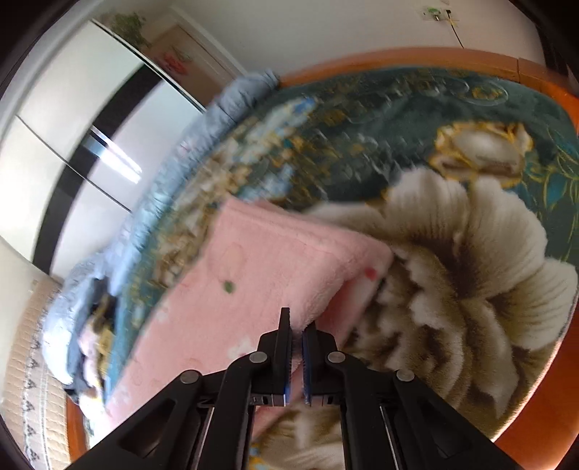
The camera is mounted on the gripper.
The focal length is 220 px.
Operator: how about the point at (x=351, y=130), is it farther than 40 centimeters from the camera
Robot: no
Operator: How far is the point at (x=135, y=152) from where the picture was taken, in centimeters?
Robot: Somewhere near 132.9 centimeters.
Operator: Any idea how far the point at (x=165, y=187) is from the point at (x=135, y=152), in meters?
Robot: Best guess: 1.286 meters.
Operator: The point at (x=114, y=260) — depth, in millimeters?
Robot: I'd estimate 711 millimeters.
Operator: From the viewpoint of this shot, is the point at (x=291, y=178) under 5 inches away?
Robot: no
